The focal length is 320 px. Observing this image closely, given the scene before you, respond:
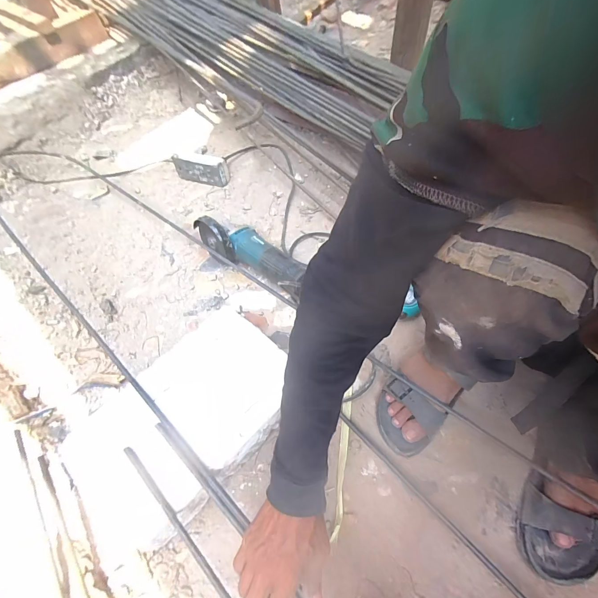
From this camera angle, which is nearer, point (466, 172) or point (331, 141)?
point (466, 172)

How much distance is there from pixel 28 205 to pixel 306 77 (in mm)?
815

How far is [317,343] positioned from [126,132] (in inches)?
42.14

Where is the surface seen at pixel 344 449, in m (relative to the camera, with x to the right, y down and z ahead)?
(0.078, 0.250, 0.496)

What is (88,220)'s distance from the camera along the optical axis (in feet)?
2.87

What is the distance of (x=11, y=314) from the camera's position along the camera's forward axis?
0.75 metres

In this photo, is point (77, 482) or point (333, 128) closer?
point (77, 482)

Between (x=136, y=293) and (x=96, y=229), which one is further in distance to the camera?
(x=96, y=229)

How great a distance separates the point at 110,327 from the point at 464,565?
0.75m

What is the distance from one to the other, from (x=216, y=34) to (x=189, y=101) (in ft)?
0.64

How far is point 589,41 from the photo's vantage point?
116mm

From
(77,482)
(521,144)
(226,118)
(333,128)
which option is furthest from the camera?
(226,118)

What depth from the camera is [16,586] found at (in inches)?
16.95

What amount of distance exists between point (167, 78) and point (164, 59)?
6.6 centimetres

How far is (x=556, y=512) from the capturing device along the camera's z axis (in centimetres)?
38.1

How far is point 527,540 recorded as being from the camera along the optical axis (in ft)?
1.25

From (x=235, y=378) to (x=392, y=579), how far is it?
36.4cm

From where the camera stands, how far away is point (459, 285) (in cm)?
18.2

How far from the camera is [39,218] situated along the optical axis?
2.990 ft

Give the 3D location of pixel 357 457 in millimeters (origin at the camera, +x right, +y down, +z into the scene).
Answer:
(99, 262, 492)

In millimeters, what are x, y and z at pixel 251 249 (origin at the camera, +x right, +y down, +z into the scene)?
(-92, -98, 678)

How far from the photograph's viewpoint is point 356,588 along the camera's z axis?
0.41 metres

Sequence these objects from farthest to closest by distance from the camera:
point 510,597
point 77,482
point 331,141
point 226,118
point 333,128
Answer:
point 226,118 → point 331,141 → point 333,128 → point 77,482 → point 510,597
